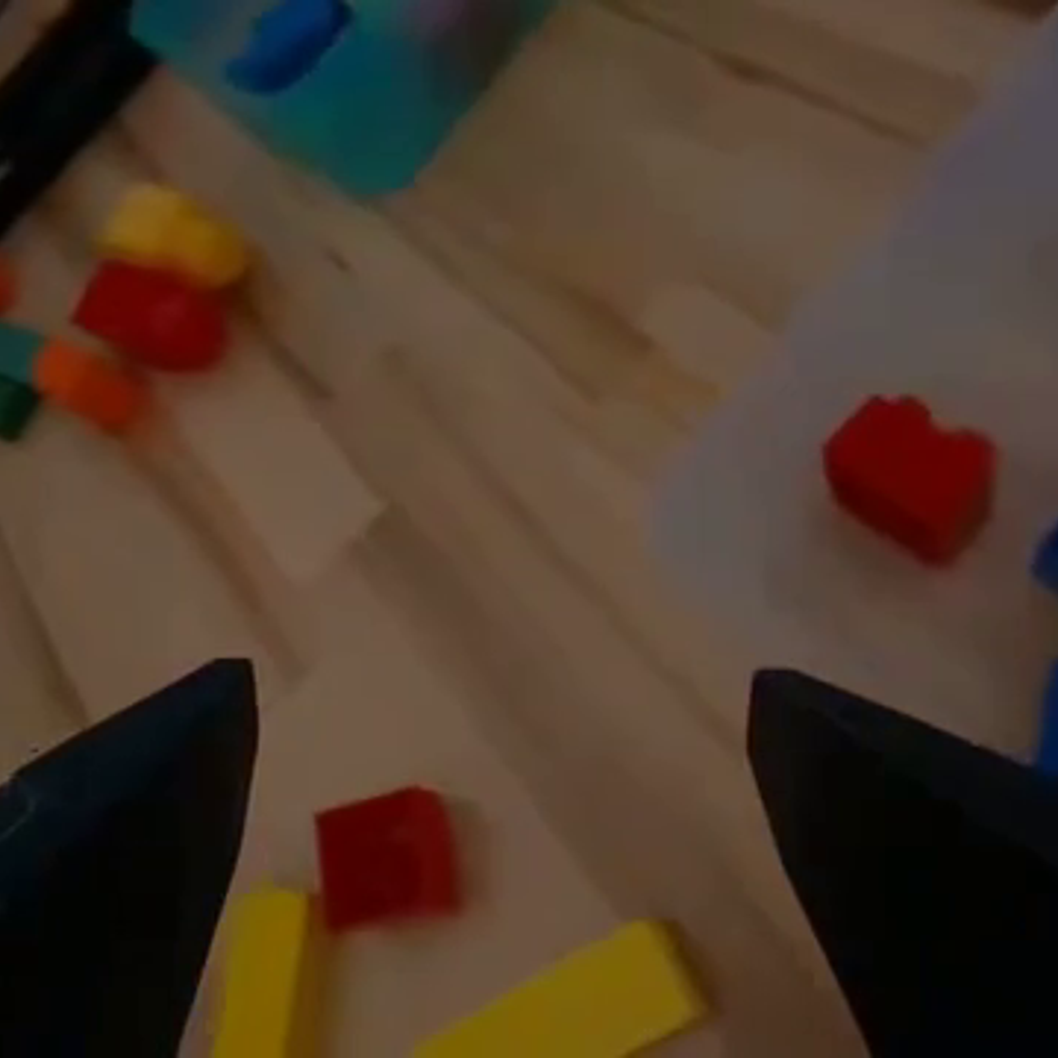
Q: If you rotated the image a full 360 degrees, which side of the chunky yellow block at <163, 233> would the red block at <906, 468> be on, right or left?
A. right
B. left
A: A
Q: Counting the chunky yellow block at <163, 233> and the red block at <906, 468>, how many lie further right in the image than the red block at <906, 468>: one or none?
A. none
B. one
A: A
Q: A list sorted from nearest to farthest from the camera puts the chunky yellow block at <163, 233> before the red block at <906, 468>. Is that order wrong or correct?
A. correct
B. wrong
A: B
